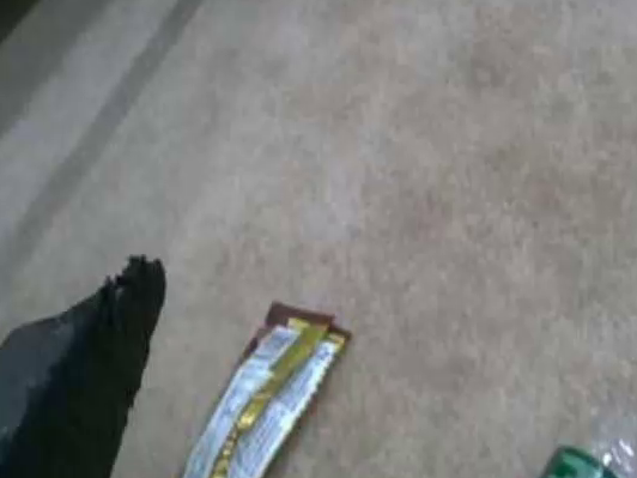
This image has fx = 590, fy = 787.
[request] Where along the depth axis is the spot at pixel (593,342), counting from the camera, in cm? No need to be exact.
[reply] 37 cm
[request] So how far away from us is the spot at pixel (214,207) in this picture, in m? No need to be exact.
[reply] 0.56 m
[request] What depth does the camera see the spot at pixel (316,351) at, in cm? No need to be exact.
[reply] 42 cm
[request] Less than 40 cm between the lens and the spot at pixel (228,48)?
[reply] No
